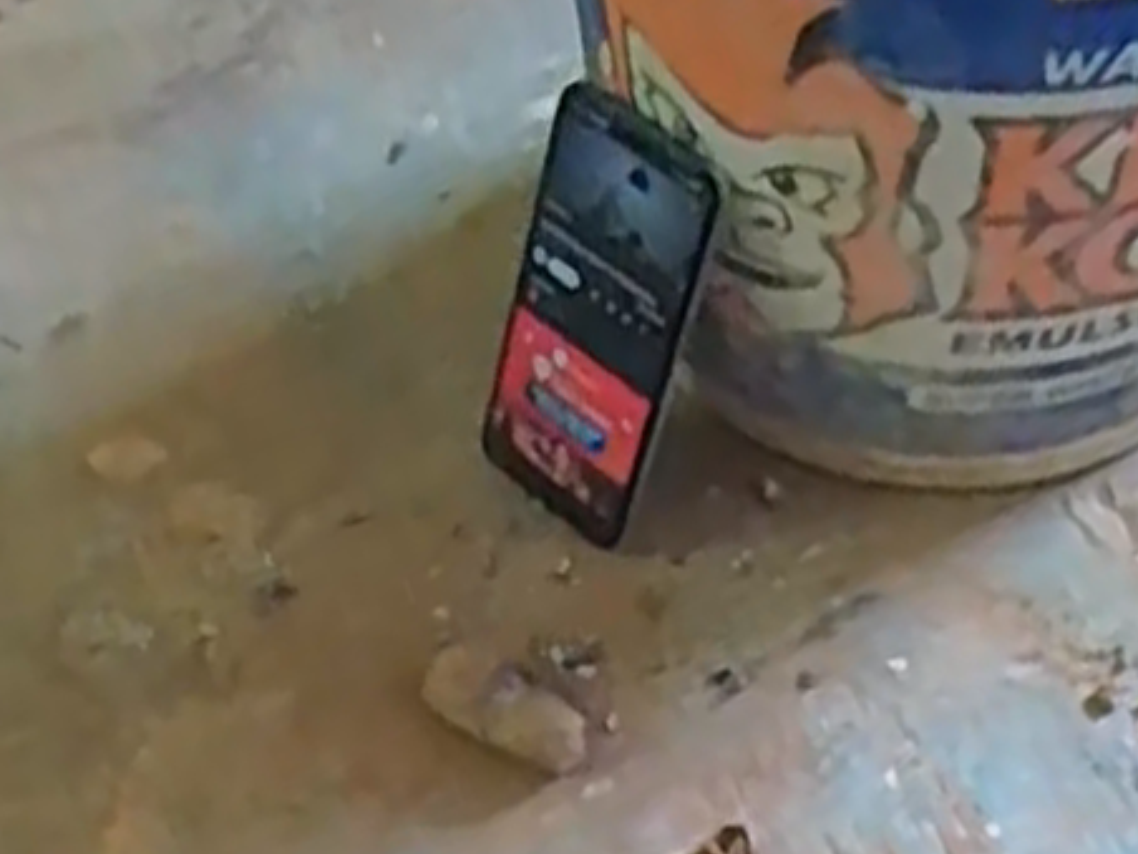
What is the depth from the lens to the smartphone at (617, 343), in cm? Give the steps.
Opposite edges: (650, 120), (558, 516)
True size across the line of sight ≈ 14.4 cm
Apparent size = sqrt((650 - 558)^2 + (516 - 120)^2) = 407 px
Focal length ≈ 1890 px
Depth = focal length * true size / apparent size = 1890 * 14.4 / 407 = 66.9 cm
